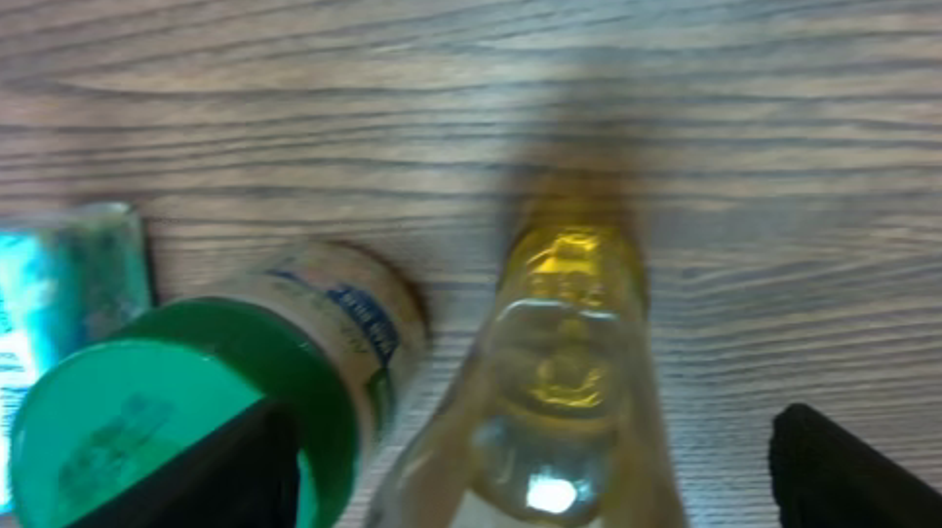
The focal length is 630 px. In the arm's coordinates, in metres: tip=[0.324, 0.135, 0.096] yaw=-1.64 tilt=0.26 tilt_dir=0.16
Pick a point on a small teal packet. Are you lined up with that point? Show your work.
Small teal packet: at (39, 275)
Going straight down, the gripper lands at: (573, 256)
Gap right in the image: about -0.138 m
Gap up in the image: about 0.002 m
Image right, in the arm's axes = (cos(yaw), sin(yaw)) = (cos(-1.64), sin(-1.64)) = (-0.069, -0.998)
Image up, in the arm's axes = (-sin(yaw), cos(yaw)) = (0.998, -0.069)
Move = gap right * image right + gap up * image up = -0.138 * (-0.069, -0.998) + 0.002 * (0.998, -0.069) = (0.012, 0.138) m
Target = tip + move = (0.324, 0.135) + (0.012, 0.138) = (0.336, 0.273) m
Length of the move = sqrt(0.012^2 + 0.138^2) = 0.139 m
Lined up (within 0.02 m)? 0.139 >= 0.02, so no
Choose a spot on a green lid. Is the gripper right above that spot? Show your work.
Green lid: at (149, 390)
Going straight down, the gripper lands at: (573, 256)
Gap right in the image: about -0.080 m
Gap up in the image: about -0.007 m
Image right, in the arm's axes = (cos(yaw), sin(yaw)) = (cos(-1.64), sin(-1.64)) = (-0.069, -0.998)
Image up, in the arm's axes = (-sin(yaw), cos(yaw)) = (0.998, -0.069)
Move = gap right * image right + gap up * image up = -0.080 * (-0.069, -0.998) + (-0.007) * (0.998, -0.069) = (-0.001, 0.080) m
Target = tip + move = (0.324, 0.135) + (-0.001, 0.080) = (0.323, 0.215) m
Length of the move = sqrt((-0.001)^2 + 0.080^2) = 0.080 m
Lined up (within 0.02 m)? 0.080 >= 0.02, so no
